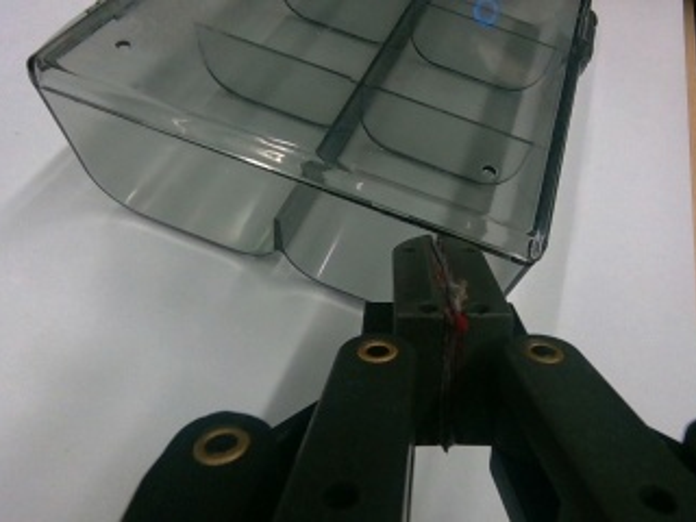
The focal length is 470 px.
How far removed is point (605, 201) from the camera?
0.171 m

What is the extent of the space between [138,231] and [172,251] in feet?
0.043

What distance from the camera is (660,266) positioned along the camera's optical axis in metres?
0.157

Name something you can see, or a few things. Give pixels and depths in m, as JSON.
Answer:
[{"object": "box", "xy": [331, 120], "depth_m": 0.177}]

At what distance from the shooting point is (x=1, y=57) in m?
0.184

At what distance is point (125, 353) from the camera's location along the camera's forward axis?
0.422ft

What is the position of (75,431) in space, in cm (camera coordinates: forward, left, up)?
(11.8, 6.5, -4.1)

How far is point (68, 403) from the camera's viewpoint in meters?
0.121

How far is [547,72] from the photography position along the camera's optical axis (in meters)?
0.202

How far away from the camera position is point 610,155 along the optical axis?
18.5 cm

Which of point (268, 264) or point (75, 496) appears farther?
point (268, 264)

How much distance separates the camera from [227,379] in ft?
0.414

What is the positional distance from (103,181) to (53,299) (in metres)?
0.035

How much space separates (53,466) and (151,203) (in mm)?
70

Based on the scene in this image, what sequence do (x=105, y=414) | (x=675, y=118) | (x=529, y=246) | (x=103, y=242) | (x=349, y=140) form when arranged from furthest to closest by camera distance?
(x=675, y=118), (x=349, y=140), (x=103, y=242), (x=105, y=414), (x=529, y=246)

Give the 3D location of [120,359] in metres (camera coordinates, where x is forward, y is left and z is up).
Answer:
(0.127, 0.059, -0.026)

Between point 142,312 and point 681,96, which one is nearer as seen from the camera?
point 142,312

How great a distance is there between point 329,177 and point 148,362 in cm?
6.9
